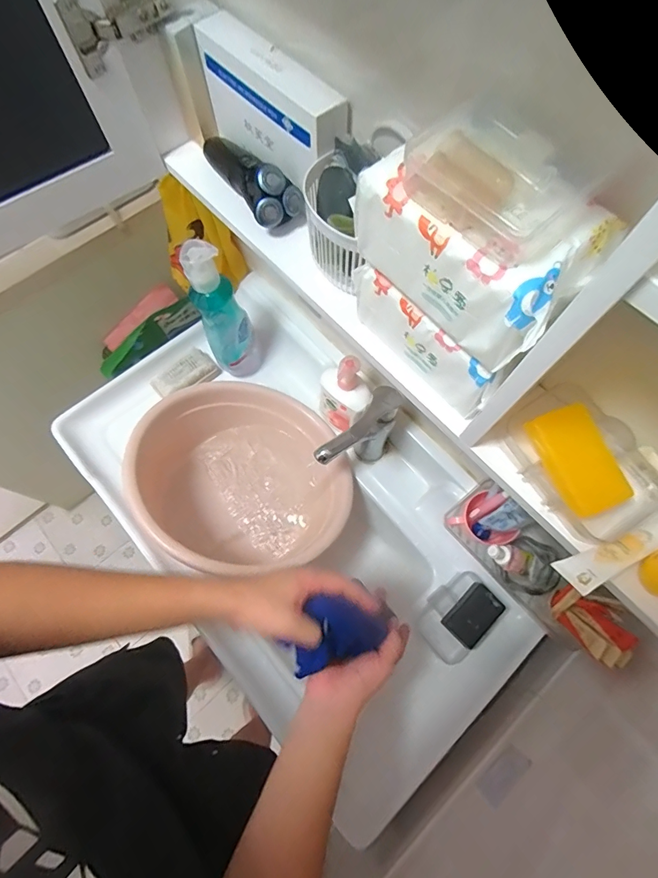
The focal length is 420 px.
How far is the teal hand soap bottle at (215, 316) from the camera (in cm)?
70.3
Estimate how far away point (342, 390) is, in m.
0.68
